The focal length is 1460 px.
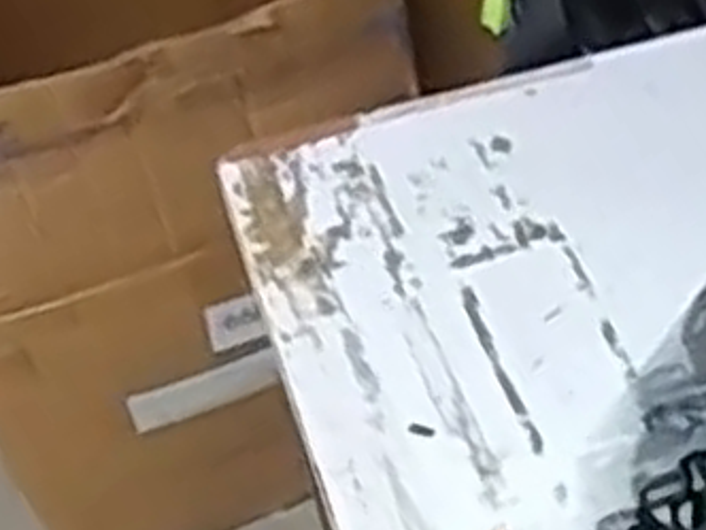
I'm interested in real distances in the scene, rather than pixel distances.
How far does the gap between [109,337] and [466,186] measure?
563 mm

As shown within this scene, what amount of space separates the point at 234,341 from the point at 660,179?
0.599 meters

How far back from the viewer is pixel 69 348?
1.206 metres

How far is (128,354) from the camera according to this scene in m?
1.228

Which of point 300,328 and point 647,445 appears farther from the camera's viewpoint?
point 300,328

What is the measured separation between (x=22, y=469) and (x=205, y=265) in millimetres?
257

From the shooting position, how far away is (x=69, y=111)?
1071 mm

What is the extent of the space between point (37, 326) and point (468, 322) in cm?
60.3

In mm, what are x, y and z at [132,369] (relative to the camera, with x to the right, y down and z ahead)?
(-180, 87, 1239)

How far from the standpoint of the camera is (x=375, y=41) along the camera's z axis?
1.124 m

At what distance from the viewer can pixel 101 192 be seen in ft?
3.679

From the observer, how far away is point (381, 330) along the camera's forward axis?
0.663 meters

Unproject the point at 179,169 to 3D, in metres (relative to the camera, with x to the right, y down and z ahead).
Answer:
(-0.127, -0.071, 1.128)

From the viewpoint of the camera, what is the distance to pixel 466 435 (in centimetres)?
61.3

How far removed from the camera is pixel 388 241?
2.288 ft

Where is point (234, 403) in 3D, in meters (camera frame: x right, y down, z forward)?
(-0.101, 0.120, 1.287)

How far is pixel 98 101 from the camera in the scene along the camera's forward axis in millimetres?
1071

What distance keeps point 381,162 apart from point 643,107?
137mm

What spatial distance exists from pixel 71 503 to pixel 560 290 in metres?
0.777
